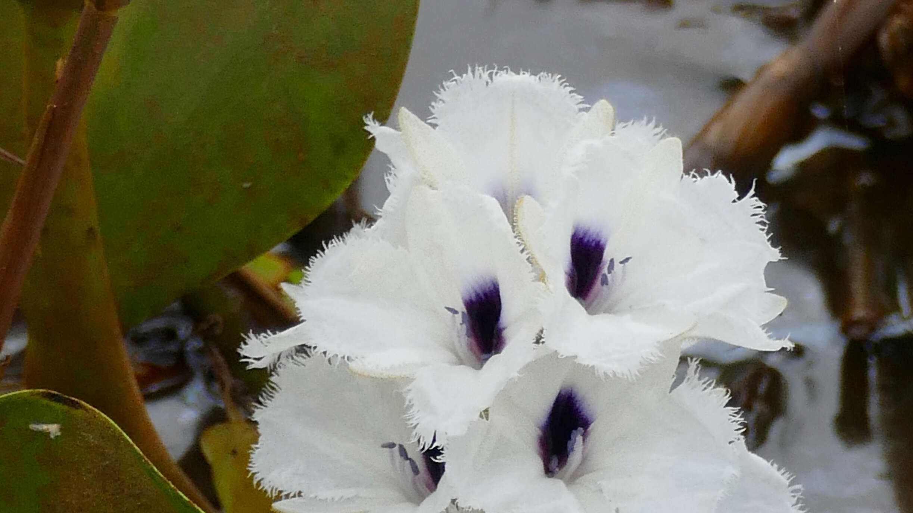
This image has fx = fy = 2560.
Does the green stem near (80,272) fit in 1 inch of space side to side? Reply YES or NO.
YES
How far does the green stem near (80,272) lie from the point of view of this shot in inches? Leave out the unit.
14.9
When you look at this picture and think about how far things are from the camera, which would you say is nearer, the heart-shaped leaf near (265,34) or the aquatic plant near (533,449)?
aquatic plant
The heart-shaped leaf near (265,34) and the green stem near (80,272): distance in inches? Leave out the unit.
2.0
